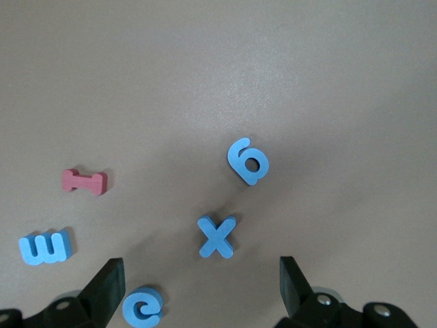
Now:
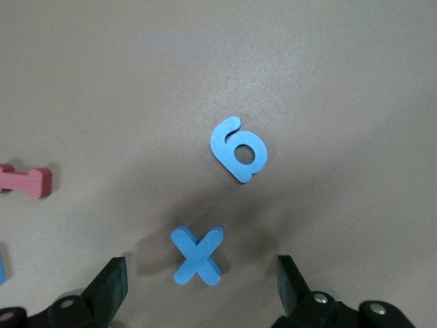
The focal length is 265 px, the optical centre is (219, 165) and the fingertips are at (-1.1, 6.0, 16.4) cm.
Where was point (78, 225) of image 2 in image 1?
[127, 214]
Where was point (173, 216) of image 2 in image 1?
[198, 208]
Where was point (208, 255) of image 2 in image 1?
[224, 237]
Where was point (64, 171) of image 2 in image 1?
[117, 175]
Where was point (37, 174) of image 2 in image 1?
[99, 177]
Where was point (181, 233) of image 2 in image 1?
[205, 221]
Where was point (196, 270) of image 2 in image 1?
[216, 247]
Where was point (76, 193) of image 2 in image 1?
[126, 191]
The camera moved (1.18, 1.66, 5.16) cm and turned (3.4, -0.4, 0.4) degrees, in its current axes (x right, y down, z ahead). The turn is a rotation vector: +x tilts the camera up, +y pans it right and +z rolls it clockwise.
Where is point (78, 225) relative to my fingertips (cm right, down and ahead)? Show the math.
In image 1: (127, 214)
Lens distortion: small
Corrected for the turn = (127, 214) rotated by (-3.4, 0.4, -0.4) degrees = (128, 231)
Parallax in x = 128 - 78 = 50 px
Pixels from centre = 128 - 219 = -91 px
Depth = (focal length * move right - pixels from centre * move ahead) / parallax = (265 * 1.18 - (-91) * 5.16) / 50 = (312.7 - (-469.56)) / 50 = 782.26 / 50 = 15.6 cm
Right of the camera = (x - centre x) * depth / focal length = (78 - 219) * 15.6 / 265 = -8.3 cm
Down from the camera = (y - centre y) * depth / focal length = (225 - 165) * 15.6 / 265 = 3.5 cm
From the fingertips = (right, down, depth) - fingertips = (-8.3, 3.5, 15.6) - (-1.1, 6.0, 16.4) = (-7.2, -2.5, -0.8) cm
If I closed now, would that point be between the fingertips? no
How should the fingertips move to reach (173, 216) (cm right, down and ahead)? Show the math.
In image 1: (198, 208)
Lens distortion: small
Corrected for the turn = (198, 208) rotated by (-3.4, 0.4, -0.4) degrees = (200, 224)
Parallax in x = 200 - 173 = 27 px
Pixels from centre = 200 - 219 = -19 px
Depth = (focal length * move right - pixels from centre * move ahead) / parallax = (265 * 1.18 - (-19) * 5.16) / 27 = (312.7 - (-98.04)) / 27 = 410.74 / 27 = 15.2 cm
Right of the camera = (x - centre x) * depth / focal length = (173 - 219) * 15.2 / 265 = -2.6 cm
Down from the camera = (y - centre y) * depth / focal length = (216 - 165) * 15.2 / 265 = 2.9 cm
From the fingertips = (right, down, depth) - fingertips = (-2.6, 2.9, 15.2) - (-1.1, 6.0, 16.4) = (-1.5, -3.1, -1.2) cm
If I closed now, would that point be between the fingertips? no
